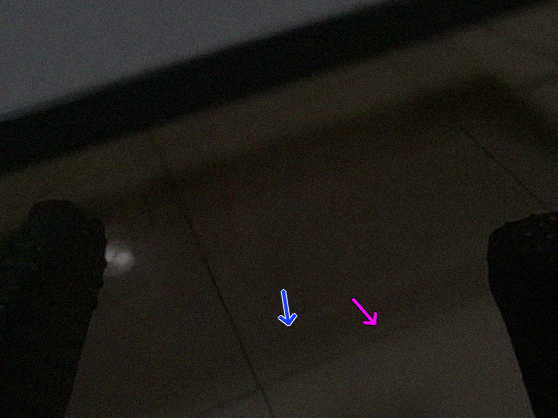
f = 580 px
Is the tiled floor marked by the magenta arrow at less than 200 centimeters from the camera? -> yes
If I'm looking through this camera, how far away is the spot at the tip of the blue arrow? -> about 89.9 centimeters
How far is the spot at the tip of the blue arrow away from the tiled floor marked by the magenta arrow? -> about 13.1 centimeters
